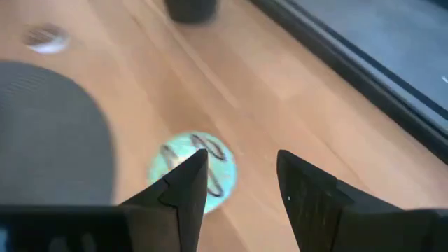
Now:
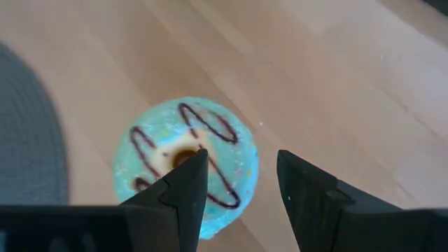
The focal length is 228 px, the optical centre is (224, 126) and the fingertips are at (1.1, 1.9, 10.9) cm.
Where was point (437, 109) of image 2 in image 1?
[354, 155]
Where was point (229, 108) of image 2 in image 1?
[222, 141]
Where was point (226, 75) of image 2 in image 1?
[222, 120]
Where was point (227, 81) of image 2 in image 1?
[223, 124]
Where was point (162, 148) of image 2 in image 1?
[181, 158]
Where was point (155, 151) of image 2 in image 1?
[176, 162]
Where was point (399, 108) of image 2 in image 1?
[330, 152]
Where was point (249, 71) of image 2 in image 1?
[237, 119]
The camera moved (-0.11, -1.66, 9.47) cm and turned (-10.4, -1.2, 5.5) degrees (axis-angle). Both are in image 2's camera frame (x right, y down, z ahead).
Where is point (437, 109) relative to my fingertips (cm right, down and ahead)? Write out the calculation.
In image 1: (354, 155)
Lens distortion: small
With the camera's turn undone = (354, 155) rotated by (10.4, 1.2, -5.5) degrees = (360, 101)
Disparity in x = 360 - 437 = -77 px
Pixels from centre = 360 - 224 = 136 px
Depth = (focal length × move right - pixels from centre × move ahead) / disparity = (228 × (-0.11) - 136 × 9.47) / (-77) = (-25.08 - 1287.92) / (-77) = -1313 / (-77) = 17.1 cm
Right of the camera = (x - centre x) × depth / focal length = (437 - 224) × 17.1 / 228 = 16.0 cm
Down from the camera = (y - centre y) × depth / focal length = (109 - 126) × 17.1 / 228 = -1.3 cm
From the fingertips = (right, down, depth) - fingertips = (16.0, -1.3, 17.1) - (1.1, 1.9, 10.9) = (14.9, -3.2, 6.2) cm
Between the fingers? no
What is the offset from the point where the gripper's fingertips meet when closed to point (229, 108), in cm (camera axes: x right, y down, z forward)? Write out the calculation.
In image 1: (222, 141)
Lens distortion: small
With the camera's turn undone = (222, 141) rotated by (10.4, 1.2, -5.5) degrees = (226, 99)
Disparity in y = 99 - 108 = -9 px, too small to triangulate
Estimated depth ≈ 16.5 cm
Right of the camera = (x - centre x) × depth / focal length = (229 - 224) × 16.5 / 228 = 0.4 cm
Down from the camera = (y - centre y) × depth / focal length = (108 - 126) × 16.5 / 228 = -1.3 cm
From the fingertips = (right, down, depth) - fingertips = (0.4, -1.3, 16.5) - (1.1, 1.9, 10.9) = (-0.7, -3.2, 5.6) cm
Between the fingers? no
